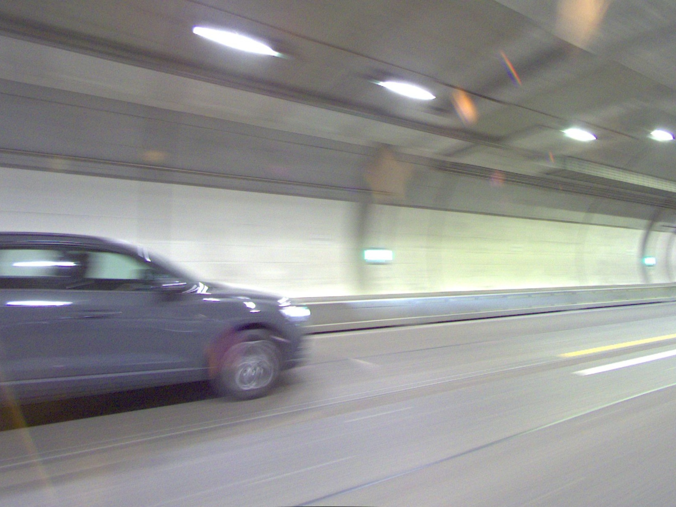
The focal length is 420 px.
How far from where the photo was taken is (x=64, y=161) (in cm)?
928

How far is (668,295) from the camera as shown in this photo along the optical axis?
15.2 metres

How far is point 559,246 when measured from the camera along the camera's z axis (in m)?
20.1

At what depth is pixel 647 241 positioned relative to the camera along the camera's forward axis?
24632 mm

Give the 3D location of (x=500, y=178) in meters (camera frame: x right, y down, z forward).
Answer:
(6.26, -2.79, 16.15)

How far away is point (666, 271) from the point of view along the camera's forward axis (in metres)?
25.9

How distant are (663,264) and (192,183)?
1112 inches

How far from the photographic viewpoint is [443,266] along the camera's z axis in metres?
16.1

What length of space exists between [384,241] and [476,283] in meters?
4.77

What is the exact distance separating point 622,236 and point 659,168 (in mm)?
3906

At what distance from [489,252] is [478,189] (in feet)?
9.29

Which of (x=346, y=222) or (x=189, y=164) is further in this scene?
(x=346, y=222)

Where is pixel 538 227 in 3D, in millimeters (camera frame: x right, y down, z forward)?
(9078, -1100, 18978)

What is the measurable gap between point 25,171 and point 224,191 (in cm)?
440

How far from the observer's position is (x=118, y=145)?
959cm

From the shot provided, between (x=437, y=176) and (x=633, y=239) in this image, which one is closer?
(x=437, y=176)

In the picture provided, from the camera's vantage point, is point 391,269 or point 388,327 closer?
point 388,327

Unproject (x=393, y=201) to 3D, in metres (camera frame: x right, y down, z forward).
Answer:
(1.92, -1.71, 14.33)

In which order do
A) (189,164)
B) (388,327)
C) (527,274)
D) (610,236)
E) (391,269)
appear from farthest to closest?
1. (610,236)
2. (527,274)
3. (391,269)
4. (189,164)
5. (388,327)

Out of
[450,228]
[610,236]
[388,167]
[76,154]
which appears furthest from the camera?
[610,236]

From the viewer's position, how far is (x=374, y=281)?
46.4ft

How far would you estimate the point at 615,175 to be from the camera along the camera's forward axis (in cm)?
1883

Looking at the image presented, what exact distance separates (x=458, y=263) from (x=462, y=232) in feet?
3.94
